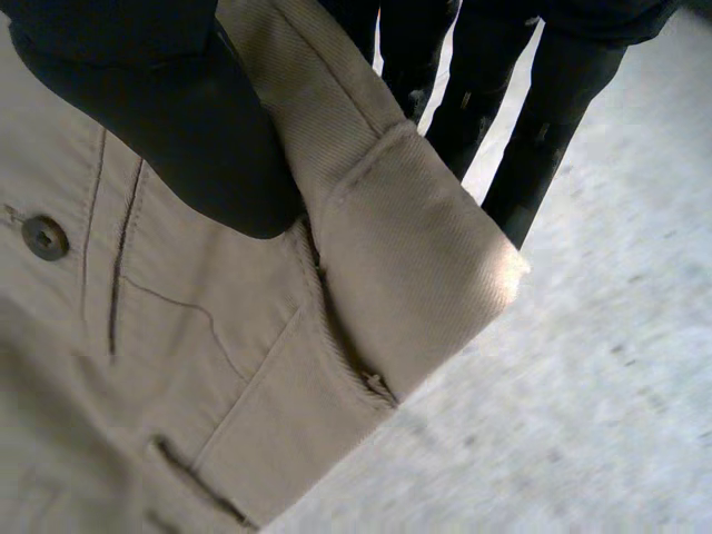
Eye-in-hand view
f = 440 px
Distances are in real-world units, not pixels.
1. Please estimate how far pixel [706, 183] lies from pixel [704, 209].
Around 41mm
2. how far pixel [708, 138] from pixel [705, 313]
Around 259mm
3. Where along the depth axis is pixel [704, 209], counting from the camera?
Around 614mm
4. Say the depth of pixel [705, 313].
Around 586mm
